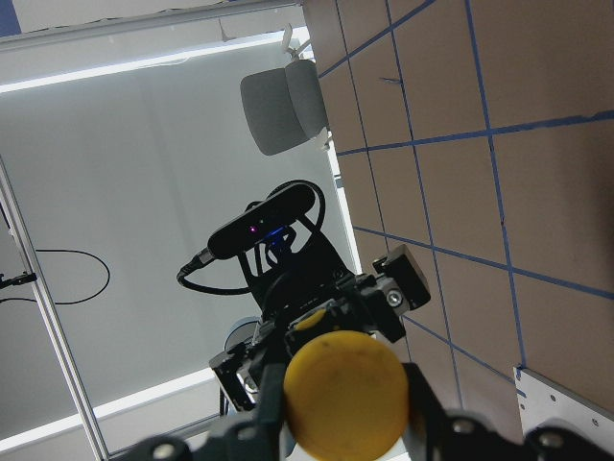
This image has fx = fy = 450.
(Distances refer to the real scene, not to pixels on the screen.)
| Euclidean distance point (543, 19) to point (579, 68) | 8.4 cm |
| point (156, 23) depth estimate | 139.6 cm |
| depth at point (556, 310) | 68.5 cm |
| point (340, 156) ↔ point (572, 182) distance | 82.0 cm |
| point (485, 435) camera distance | 10.9 cm |
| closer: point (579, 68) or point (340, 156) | point (579, 68) |
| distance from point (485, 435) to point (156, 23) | 155.6 cm |
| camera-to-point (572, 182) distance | 59.6 cm |
